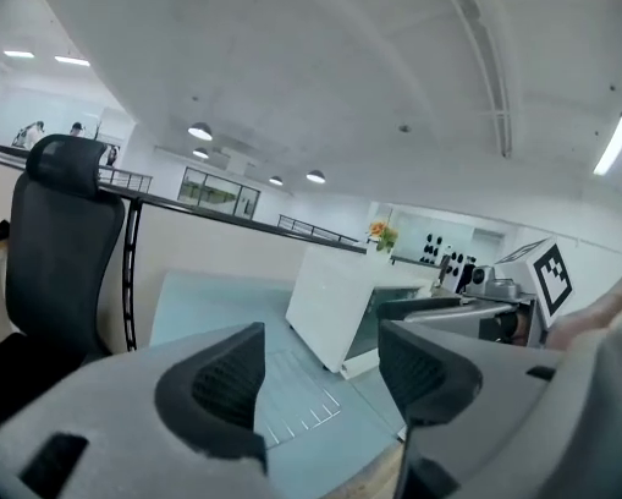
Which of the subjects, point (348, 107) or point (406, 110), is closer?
point (406, 110)

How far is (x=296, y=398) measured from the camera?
12.91 inches

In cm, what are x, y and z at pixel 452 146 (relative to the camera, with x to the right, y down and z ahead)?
(289.7, -207.2, 281.5)

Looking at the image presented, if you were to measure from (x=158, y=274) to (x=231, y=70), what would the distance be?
3.753 m

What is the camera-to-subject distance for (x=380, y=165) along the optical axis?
13.265ft

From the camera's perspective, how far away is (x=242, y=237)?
79.6cm

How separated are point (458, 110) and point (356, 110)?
6.032 ft

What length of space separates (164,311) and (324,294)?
1.445 feet

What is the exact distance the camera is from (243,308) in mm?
594

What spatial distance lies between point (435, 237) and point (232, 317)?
5.451m

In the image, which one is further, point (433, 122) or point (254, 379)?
point (433, 122)

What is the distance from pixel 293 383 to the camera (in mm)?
366

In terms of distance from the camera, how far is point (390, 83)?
203.2 cm

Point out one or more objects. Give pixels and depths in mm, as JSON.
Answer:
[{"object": "rack", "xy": [298, 399], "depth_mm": 327}, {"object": "oven", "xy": [336, 307], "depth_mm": 429}]

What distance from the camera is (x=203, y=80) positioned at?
2507 mm

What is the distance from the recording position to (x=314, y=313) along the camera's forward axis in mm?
489

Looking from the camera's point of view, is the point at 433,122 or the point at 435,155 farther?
the point at 435,155

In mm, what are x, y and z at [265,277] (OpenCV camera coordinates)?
(-226, 139, 914)
